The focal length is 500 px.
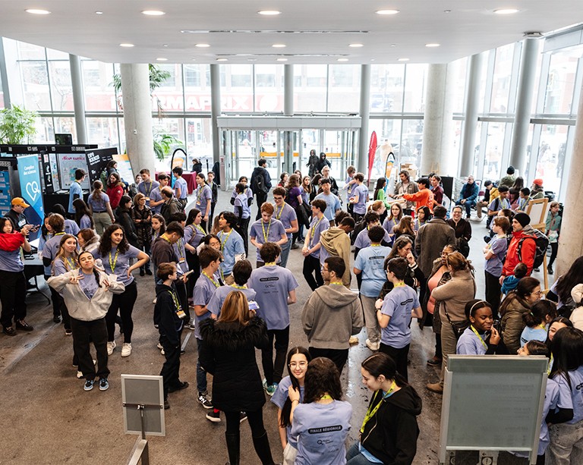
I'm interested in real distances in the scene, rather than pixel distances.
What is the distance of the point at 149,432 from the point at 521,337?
2940 mm

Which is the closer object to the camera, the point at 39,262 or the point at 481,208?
the point at 39,262

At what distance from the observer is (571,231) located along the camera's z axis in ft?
24.0

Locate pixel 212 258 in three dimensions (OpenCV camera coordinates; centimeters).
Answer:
(-72, 24, 463)

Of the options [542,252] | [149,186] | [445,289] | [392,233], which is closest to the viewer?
[445,289]

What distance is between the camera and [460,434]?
2.86m

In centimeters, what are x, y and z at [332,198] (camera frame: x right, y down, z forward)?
(73, -61, 898)

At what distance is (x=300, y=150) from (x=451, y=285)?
14.0 meters

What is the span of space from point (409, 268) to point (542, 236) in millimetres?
2035

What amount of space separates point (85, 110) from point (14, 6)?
55.6 feet

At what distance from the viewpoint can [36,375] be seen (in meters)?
5.52

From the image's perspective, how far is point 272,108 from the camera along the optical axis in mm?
20594

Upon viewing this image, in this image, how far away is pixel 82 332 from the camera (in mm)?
5031

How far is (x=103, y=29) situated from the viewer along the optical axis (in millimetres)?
6652

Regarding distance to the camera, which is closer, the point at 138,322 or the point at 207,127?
the point at 138,322

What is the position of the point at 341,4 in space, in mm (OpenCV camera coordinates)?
(495, -2243, 4934)

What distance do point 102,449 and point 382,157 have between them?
1432 cm

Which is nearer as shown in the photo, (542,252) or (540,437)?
(540,437)

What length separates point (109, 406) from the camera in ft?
16.1

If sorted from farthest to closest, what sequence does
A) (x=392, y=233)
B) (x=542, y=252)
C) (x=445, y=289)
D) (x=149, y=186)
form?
(x=149, y=186) > (x=392, y=233) > (x=542, y=252) > (x=445, y=289)

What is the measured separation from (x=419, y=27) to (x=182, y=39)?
364cm

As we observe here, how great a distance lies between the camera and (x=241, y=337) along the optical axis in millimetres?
3521

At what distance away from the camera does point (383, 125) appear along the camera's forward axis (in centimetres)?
2069
